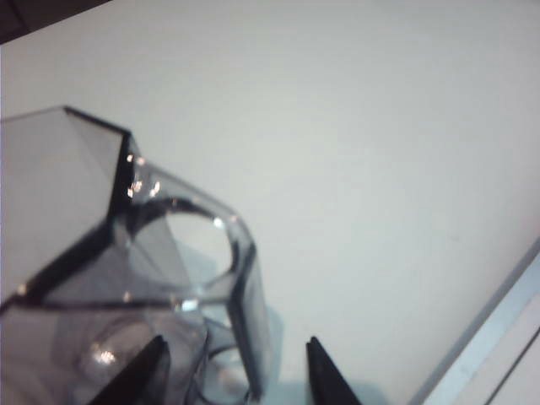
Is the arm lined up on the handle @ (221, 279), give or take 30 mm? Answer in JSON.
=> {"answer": false}
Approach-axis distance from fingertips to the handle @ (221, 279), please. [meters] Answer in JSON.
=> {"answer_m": 0.079}
